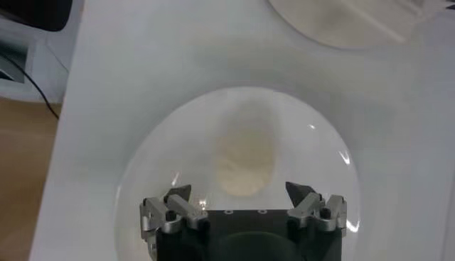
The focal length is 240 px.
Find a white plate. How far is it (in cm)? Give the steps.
Position in the image: (296, 145)
Edge pixels: (125, 174), (356, 174)
Size in the image = 356 - 125 = 231 px
True size ≈ 28.9 cm
Distance = focal length · true size / size in the image = 240 · 28.9 / 231 = 30.0 cm
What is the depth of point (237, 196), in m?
0.297
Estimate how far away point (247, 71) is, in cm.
30.1
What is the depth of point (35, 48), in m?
0.710
